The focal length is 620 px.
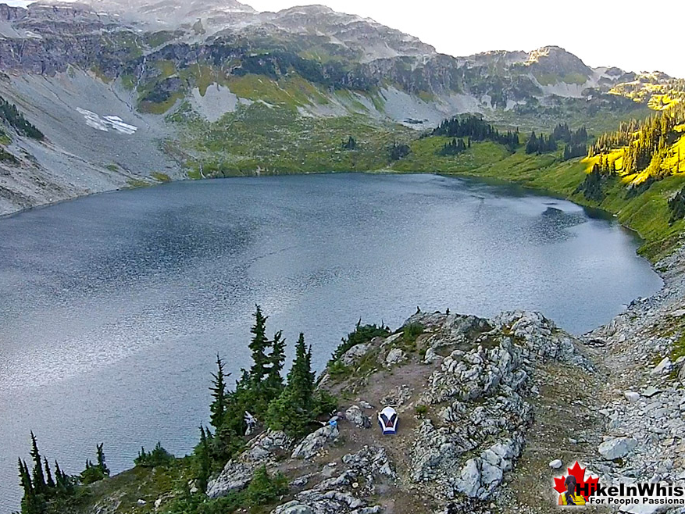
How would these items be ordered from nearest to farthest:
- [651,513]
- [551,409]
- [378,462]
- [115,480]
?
[651,513], [378,462], [551,409], [115,480]

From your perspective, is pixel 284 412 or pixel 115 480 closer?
pixel 284 412

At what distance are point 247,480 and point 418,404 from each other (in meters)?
11.5

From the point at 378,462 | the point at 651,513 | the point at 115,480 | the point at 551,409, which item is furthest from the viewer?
the point at 115,480

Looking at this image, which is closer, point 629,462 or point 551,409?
point 629,462

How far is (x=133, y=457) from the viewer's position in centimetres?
5311

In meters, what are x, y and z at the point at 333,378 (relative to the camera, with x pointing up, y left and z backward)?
(-9.60, 0.70, -48.54)

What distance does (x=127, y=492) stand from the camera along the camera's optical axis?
146 ft

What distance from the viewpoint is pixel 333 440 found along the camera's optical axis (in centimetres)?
3466

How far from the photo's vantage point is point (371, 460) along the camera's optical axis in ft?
107

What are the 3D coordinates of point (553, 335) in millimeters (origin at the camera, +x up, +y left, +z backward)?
(-6801, -18180, -53973)

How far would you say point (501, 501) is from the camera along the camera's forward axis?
3038cm

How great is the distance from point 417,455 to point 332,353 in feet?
119

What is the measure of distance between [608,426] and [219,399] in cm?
2739

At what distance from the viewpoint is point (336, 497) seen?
2976 cm

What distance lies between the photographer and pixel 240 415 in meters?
46.1

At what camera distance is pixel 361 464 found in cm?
3235

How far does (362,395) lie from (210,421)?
2148cm

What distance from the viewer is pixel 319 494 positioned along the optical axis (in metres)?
30.2

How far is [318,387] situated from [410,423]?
41.0 feet

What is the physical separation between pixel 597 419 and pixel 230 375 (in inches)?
1541

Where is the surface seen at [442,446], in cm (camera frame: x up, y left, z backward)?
(-1021, -536, -3338)

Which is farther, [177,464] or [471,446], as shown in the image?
[177,464]
